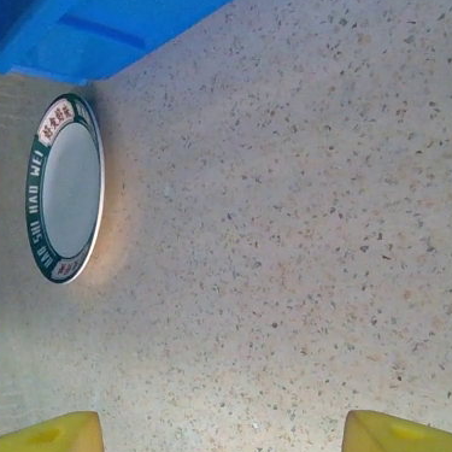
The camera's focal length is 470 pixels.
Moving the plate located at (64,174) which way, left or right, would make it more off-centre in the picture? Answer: left
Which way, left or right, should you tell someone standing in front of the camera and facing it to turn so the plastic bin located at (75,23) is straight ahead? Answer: right
